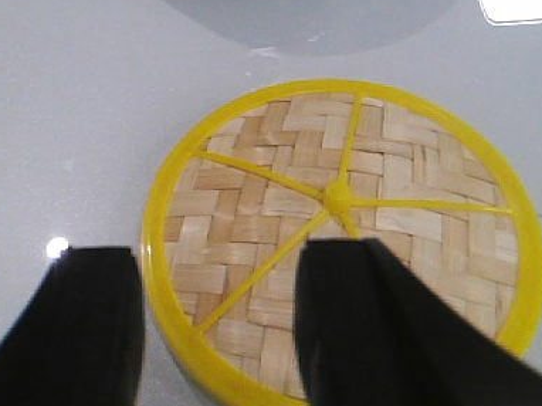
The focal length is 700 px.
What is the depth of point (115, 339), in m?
0.082
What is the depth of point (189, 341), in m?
0.352
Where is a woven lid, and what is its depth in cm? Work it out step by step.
Location: (314, 159)
Edges: (157, 314), (513, 172)
Apparent size = √((513 - 157)² + (314 - 172)²) = 383 px
Actual size ≈ 21.8 cm
Depth = focal length · actual size / apparent size = 700 · 21.8 / 383 = 39.8 cm
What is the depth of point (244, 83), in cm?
49.3
